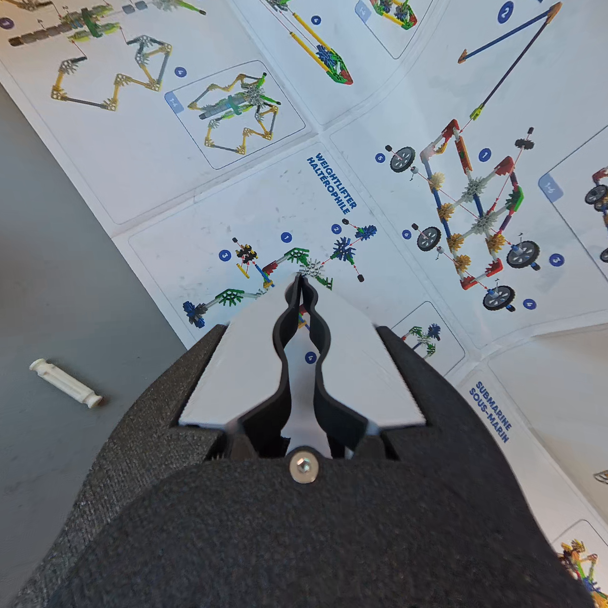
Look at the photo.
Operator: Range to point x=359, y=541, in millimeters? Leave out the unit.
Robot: 42
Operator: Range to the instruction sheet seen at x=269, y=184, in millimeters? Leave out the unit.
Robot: 160
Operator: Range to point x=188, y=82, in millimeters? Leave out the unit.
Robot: 158
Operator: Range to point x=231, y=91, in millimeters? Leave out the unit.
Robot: 162
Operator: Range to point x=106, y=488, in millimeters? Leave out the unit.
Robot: 52
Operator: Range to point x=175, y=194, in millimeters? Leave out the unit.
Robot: 148
